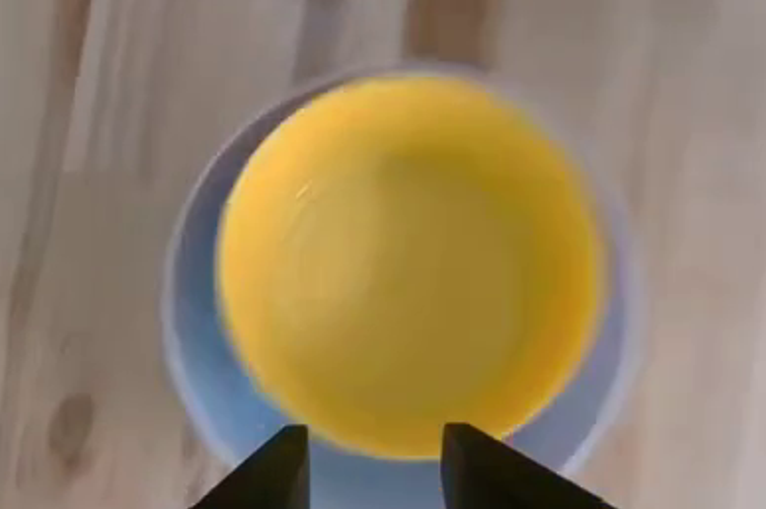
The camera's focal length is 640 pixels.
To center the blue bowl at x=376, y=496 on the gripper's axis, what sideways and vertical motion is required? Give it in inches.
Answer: right: 0.3 inches; down: 2.7 inches
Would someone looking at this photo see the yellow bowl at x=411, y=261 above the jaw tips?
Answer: yes
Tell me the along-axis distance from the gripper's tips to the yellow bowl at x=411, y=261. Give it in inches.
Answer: 5.2 inches
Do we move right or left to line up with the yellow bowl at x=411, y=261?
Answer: right
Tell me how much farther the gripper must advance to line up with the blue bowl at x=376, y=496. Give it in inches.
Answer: 3.4 inches
